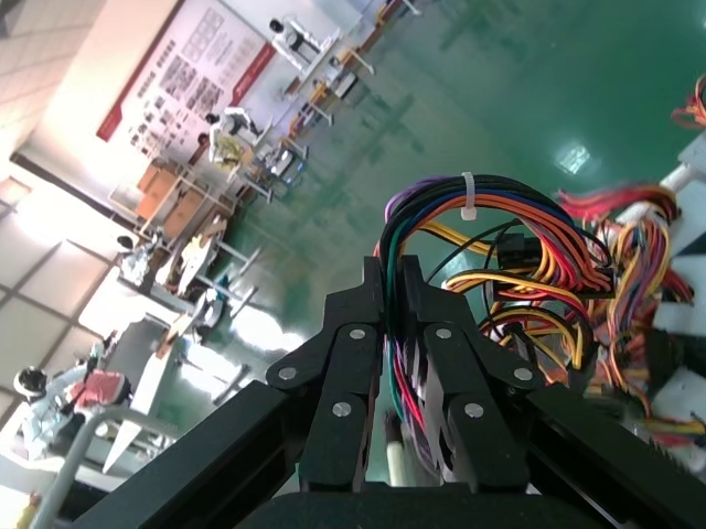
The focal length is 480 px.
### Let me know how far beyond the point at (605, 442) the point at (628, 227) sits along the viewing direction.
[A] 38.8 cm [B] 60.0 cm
[A]

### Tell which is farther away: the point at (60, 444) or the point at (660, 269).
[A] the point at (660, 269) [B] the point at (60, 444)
[B]

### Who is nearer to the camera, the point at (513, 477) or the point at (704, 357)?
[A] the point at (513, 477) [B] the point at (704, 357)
[A]

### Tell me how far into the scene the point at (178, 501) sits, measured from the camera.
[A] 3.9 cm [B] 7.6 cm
[B]

